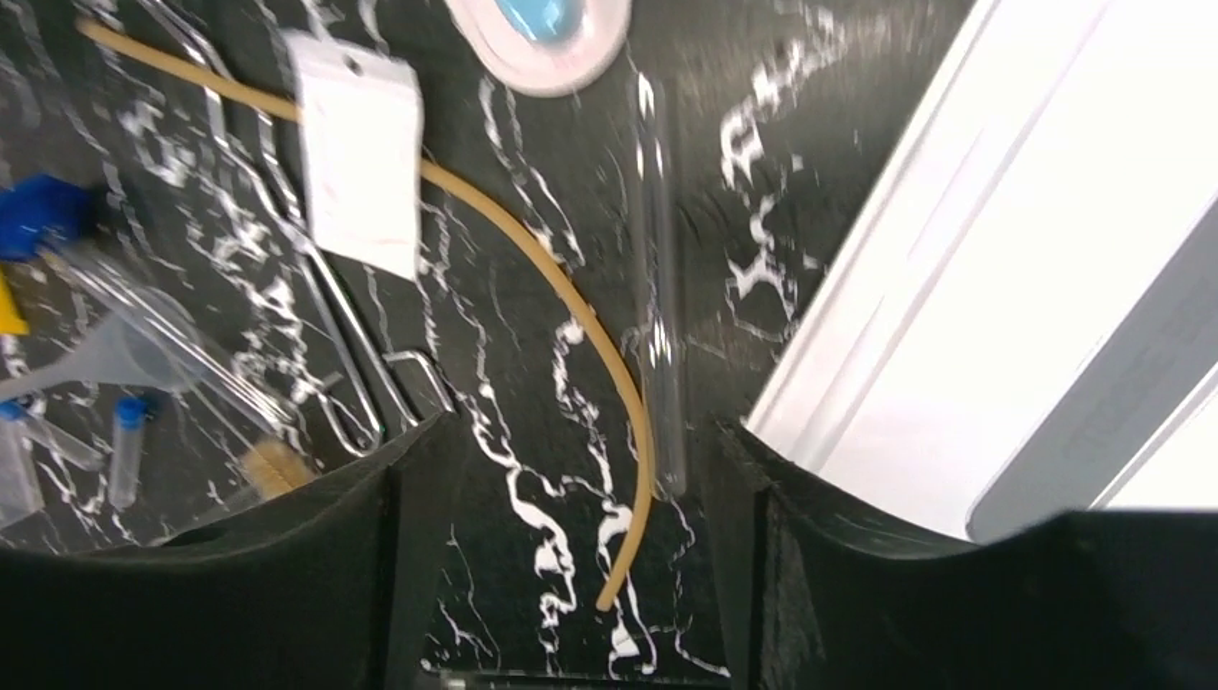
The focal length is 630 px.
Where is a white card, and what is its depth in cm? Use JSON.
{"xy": [356, 86], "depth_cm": 25.7}
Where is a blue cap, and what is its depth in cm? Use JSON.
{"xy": [43, 204], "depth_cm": 30.8}
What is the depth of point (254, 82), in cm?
28.8
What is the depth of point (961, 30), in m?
0.207
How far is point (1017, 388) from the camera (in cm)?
22.8
